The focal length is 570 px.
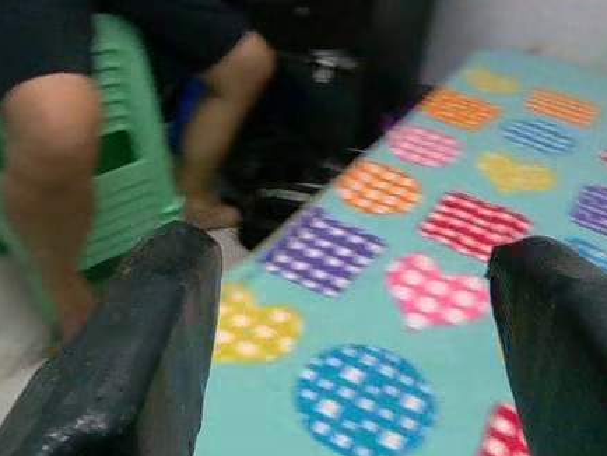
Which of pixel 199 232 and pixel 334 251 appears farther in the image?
pixel 334 251

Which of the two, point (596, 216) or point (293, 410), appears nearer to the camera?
point (293, 410)

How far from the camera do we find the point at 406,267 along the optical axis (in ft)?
2.35

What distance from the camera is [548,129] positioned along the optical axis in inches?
41.63

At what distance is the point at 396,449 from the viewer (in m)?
0.51

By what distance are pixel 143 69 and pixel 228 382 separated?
636mm

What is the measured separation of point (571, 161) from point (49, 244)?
0.87m

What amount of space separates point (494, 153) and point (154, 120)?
0.60 m

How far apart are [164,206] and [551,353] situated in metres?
1.12

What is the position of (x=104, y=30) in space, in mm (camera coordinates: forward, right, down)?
(923, -323, -319)

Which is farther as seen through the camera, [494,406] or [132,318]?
[494,406]

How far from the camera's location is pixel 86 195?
34.18 inches

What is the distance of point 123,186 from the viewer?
1.05m

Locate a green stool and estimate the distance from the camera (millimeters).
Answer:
(136, 165), 1049 millimeters

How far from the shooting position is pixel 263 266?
693 mm

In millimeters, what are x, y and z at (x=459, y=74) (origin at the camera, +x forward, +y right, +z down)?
(1213, 330, -326)

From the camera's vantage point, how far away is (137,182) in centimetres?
106.8

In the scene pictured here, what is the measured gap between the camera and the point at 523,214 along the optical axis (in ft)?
2.73
